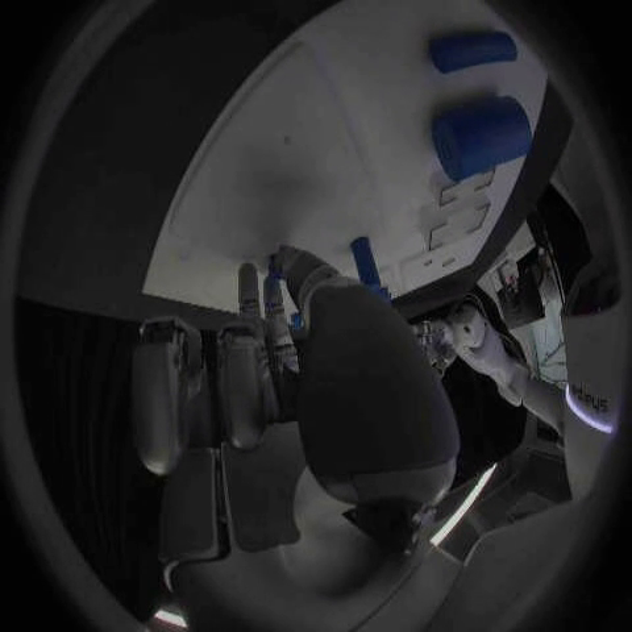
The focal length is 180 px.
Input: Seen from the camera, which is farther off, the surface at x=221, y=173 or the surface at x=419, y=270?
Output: The surface at x=419, y=270.
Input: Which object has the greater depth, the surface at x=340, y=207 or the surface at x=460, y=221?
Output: The surface at x=460, y=221.
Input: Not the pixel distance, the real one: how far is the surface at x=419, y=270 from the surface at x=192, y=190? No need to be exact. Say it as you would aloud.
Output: Twenty-nine centimetres.
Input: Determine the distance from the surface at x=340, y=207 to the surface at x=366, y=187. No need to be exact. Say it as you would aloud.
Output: Two centimetres.
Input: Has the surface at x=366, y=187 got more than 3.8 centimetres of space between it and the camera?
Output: Yep.
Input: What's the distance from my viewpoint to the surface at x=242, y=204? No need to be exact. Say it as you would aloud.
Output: Nine centimetres.
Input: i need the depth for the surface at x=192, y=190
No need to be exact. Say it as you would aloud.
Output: Seven centimetres.
